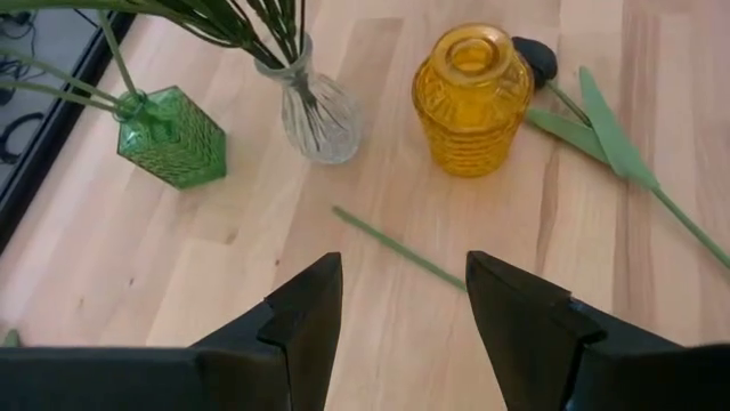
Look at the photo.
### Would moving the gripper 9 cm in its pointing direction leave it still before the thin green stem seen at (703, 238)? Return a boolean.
true

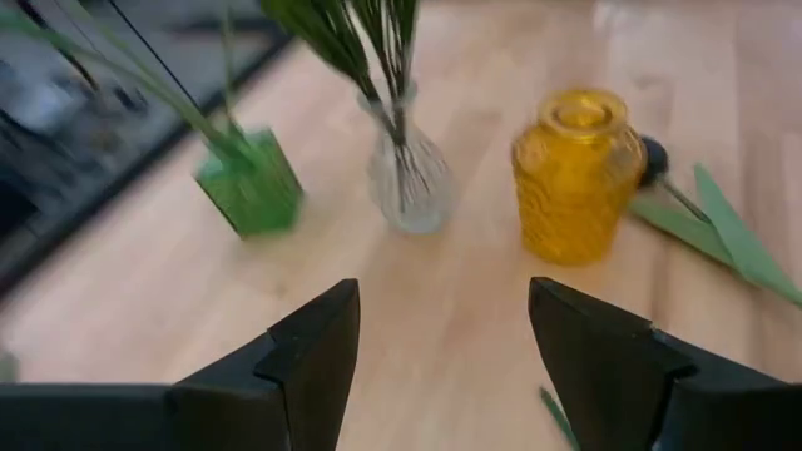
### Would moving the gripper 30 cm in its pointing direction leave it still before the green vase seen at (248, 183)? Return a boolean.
false

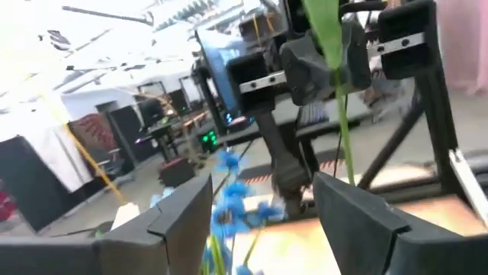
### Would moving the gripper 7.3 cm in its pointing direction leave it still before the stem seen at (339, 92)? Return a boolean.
true

